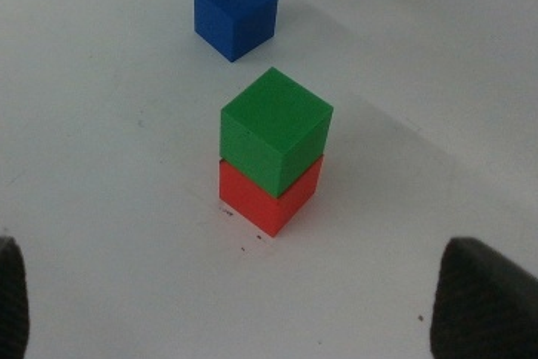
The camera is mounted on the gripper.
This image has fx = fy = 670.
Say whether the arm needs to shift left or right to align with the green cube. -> It's right for the green cube.
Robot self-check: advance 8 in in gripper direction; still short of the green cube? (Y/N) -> Y.
